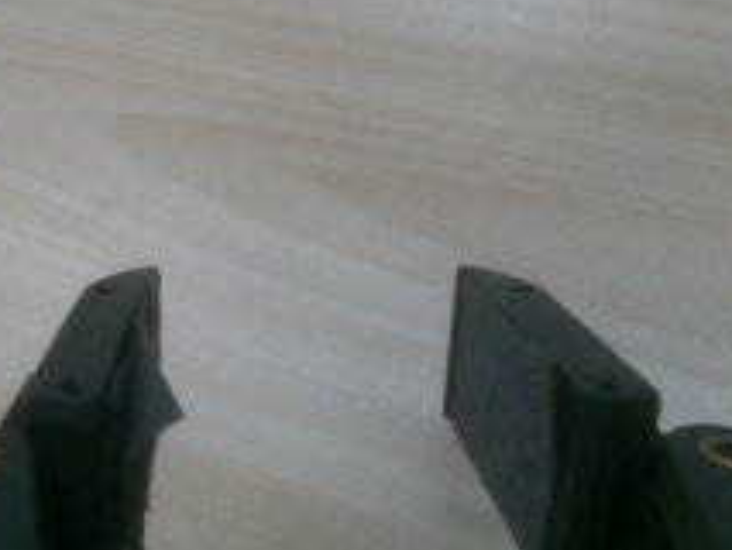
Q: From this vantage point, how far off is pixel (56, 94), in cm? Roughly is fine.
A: 18 centimetres
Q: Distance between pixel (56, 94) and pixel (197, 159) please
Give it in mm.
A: 45 millimetres
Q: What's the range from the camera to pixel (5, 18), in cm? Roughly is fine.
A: 19 centimetres
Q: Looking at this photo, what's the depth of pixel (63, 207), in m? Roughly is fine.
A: 0.17 metres
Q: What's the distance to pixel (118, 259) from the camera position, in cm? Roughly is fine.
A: 16 centimetres
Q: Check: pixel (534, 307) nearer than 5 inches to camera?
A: yes
